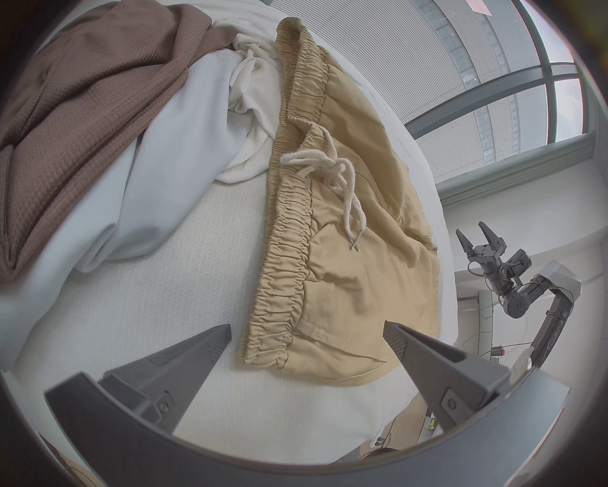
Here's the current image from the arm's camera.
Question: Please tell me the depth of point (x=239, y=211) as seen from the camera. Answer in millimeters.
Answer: About 109 millimeters.

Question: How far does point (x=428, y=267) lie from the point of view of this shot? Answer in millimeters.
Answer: About 275 millimeters.

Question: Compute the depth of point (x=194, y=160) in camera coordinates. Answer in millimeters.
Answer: About 80 millimeters.

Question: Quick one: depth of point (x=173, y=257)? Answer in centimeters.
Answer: About 7.7 centimeters.

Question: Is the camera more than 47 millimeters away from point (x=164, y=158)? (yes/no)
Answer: Yes.

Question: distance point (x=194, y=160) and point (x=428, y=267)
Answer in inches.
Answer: About 15.0 inches.

